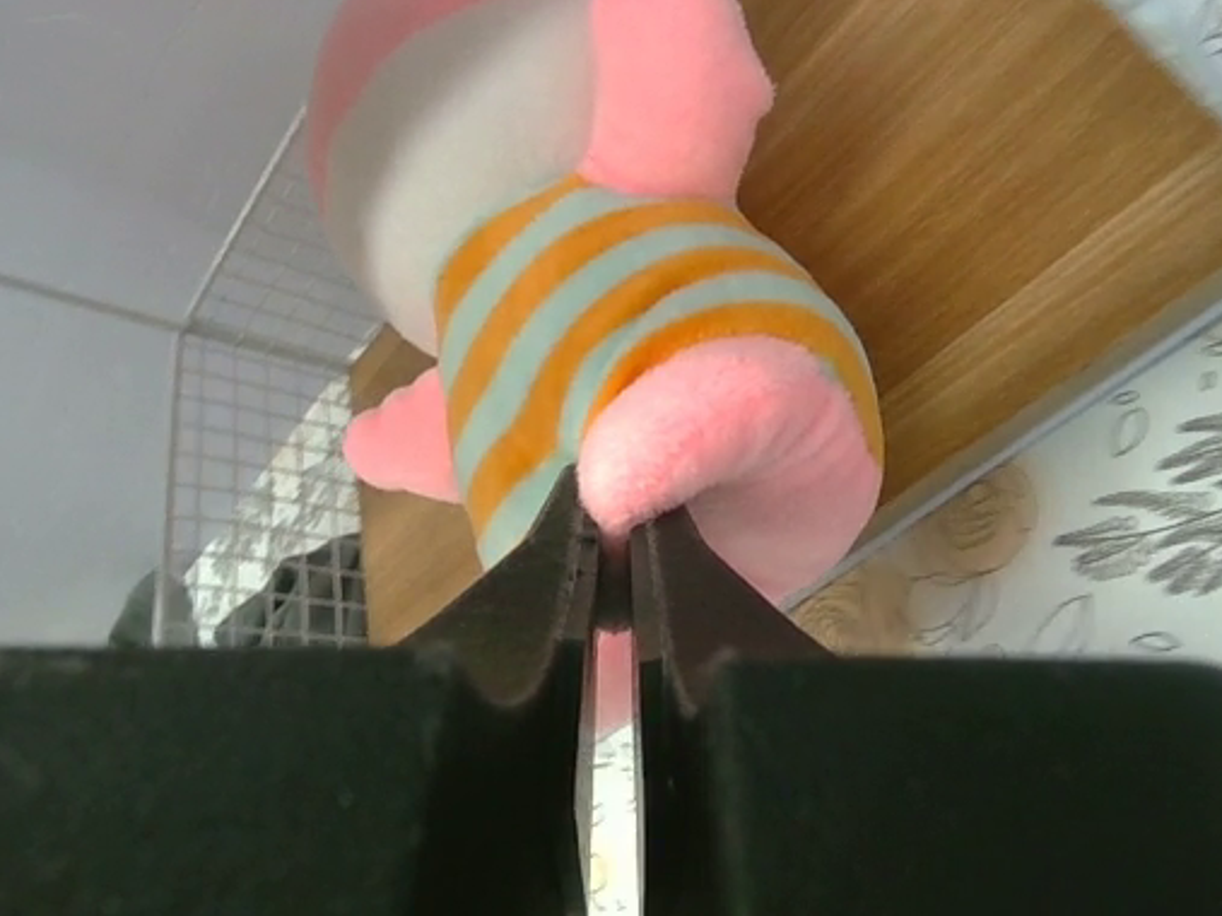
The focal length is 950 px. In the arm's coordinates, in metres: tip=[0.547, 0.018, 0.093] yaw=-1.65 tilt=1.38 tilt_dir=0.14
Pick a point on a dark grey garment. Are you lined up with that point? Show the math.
Dark grey garment: at (307, 603)
Going straight down, the gripper lands at: (905, 557)
Offset right in the image ≈ -0.239 m
Offset up in the image ≈ 0.016 m, after correcting for the viewing angle (in raw pixels, the point is below the landing spot)
Image right, in the arm's axes = (cos(yaw), sin(yaw)) = (cos(-1.65), sin(-1.65)) = (-0.079, -0.997)
Image up, in the arm's axes = (-sin(yaw), cos(yaw)) = (0.997, -0.079)
Move = offset right × image right + offset up × image up = -0.239 × (-0.079, -0.997) + 0.016 × (0.997, -0.079) = (0.035, 0.237) m
Target = tip + move = (0.547, 0.018) + (0.035, 0.237) = (0.582, 0.255) m
Length of the move = √(0.035² + 0.237²) = 0.240 m
Lined up (within 0.02 m)? 0.240 ≥ 0.02, so no
